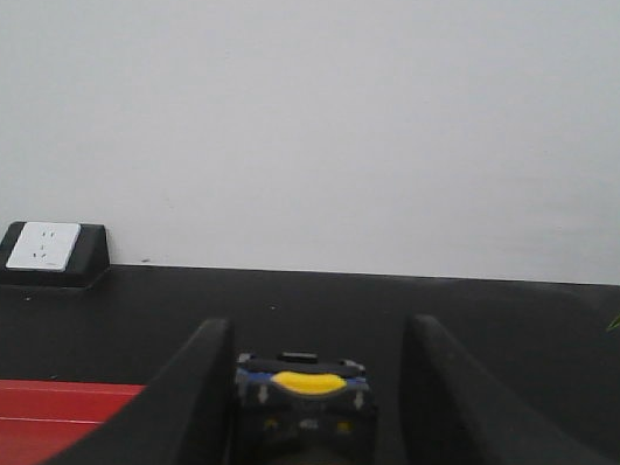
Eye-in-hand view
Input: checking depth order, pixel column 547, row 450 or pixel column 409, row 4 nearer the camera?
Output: Measured from the camera, the closer of pixel column 547, row 450 and pixel column 409, row 4 is pixel column 547, row 450.
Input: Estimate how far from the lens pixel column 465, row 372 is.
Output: Pixel column 465, row 372 has a depth from the camera of 0.097 m.
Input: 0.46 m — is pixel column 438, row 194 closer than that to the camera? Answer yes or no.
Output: No
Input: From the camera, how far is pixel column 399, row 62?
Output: The z-distance from the camera to pixel column 399, row 62 is 0.804 m.
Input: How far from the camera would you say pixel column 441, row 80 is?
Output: From where the picture was taken, pixel column 441, row 80 is about 0.811 m away.
